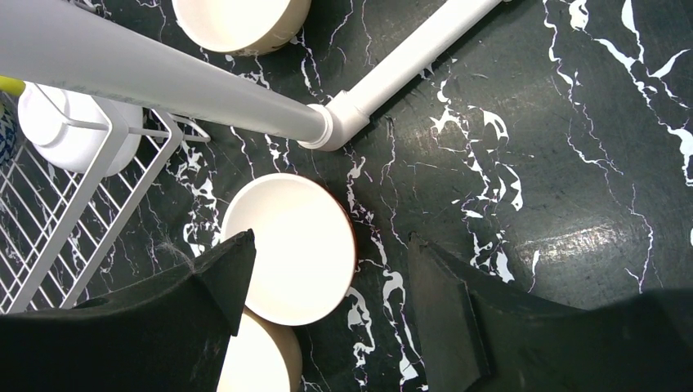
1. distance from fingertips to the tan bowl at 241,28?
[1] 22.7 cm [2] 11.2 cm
1
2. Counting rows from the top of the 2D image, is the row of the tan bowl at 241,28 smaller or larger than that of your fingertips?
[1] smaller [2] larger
1
